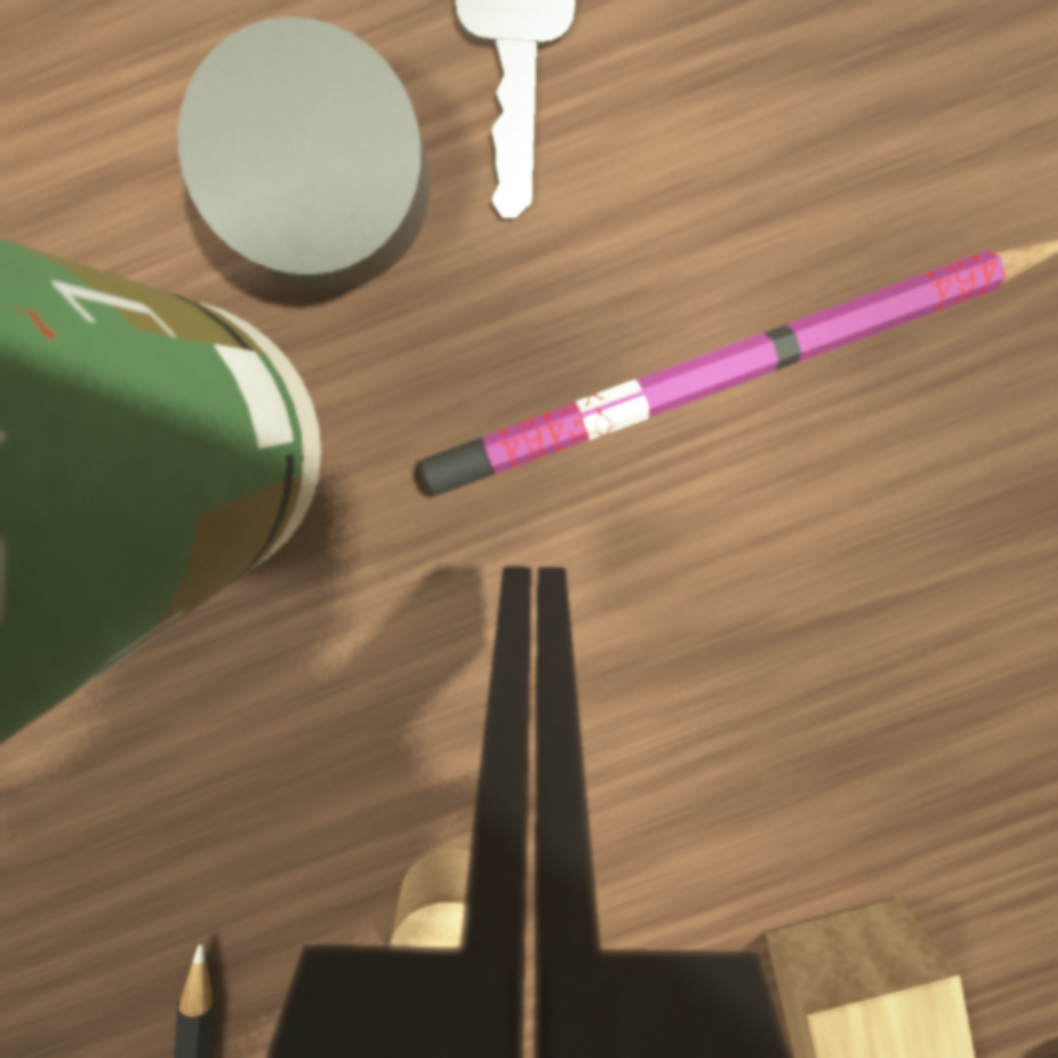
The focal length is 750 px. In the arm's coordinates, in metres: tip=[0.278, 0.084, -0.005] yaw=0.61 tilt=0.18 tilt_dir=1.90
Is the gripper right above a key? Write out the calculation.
Key: pixel (516, 87)
Spot straight below the gripper: (525, 564)
Offset right in the image ≈ -0.003 m
Offset up in the image ≈ 0.100 m
Image right, in the arm's axes = (cos(yaw), sin(yaw)) = (cos(0.61), sin(0.61)) = (0.820, 0.573)
Image up, in the arm's axes = (-sin(yaw), cos(yaw)) = (-0.573, 0.820)
Move = offset right · image right + offset up · image up = -0.003 · (0.820, 0.573) + 0.100 · (-0.573, 0.820) = (-0.060, 0.080) m
Target = tip + move = (0.278, 0.084) + (-0.060, 0.080) = (0.218, 0.164) m
Distance to move = √((-0.060)² + 0.080²) = 0.100 m
Lined up (within 0.02 m)? 0.100 ≥ 0.02, so no
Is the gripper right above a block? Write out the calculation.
Block: pixel (868, 987)
Spot straight below the gripper: (525, 564)
Offset right in the image ≈ 0.077 m
Offset up in the image ≈ -0.091 m
Image right, in the arm's axes = (cos(yaw), sin(yaw)) = (cos(0.61), sin(0.61)) = (0.820, 0.573)
Image up, in the arm's axes = (-sin(yaw), cos(yaw)) = (-0.573, 0.820)
Move = offset right · image right + offset up · image up = 0.077 · (0.820, 0.573) + (-0.091) · (-0.573, 0.820) = (0.115, -0.030) m
Target = tip + move = (0.278, 0.084) + (0.115, -0.030) = (0.393, 0.054) m
Distance to move = √(0.115² + (-0.030)²) = 0.119 m
Lined up (within 0.02 m)? 0.119 ≥ 0.02, so no
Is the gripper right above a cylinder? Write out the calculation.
Cylinder: pixel (305, 153)
Spot straight below the gripper: (525, 564)
Offset right in the image ≈ -0.042 m
Offset up in the image ≈ 0.081 m
Image right, in the arm's axes = (cos(yaw), sin(yaw)) = (cos(0.61), sin(0.61)) = (0.820, 0.573)
Image up, in the arm's axes = (-sin(yaw), cos(yaw)) = (-0.573, 0.820)
Move = offset right · image right + offset up · image up = -0.042 · (0.820, 0.573) + 0.081 · (-0.573, 0.820) = (-0.081, 0.042) m
Target = tip + move = (0.278, 0.084) + (-0.081, 0.042) = (0.197, 0.126) m
Distance to move = √((-0.081)² + 0.042²) = 0.091 m
Lined up (within 0.02 m)? 0.091 ≥ 0.02, so no
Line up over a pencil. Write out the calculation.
Pencil: pixel (728, 367)
Spot straight below the gripper: (525, 564)
Offset right in the image ≈ 0.042 m
Offset up in the image ≈ 0.044 m
Image right, in the arm's axes = (cos(yaw), sin(yaw)) = (cos(0.61), sin(0.61)) = (0.820, 0.573)
Image up, in the arm's axes = (-sin(yaw), cos(yaw)) = (-0.573, 0.820)
Move = offset right · image right + offset up · image up = 0.042 · (0.820, 0.573) + 0.044 · (-0.573, 0.820) = (0.009, 0.060) m
Target = tip + move = (0.278, 0.084) + (0.009, 0.060) = (0.287, 0.144) m
Distance to move = √(0.009² + 0.060²) = 0.061 m
Lined up already (within 0.02 m)? 0.061 ≥ 0.02, so no
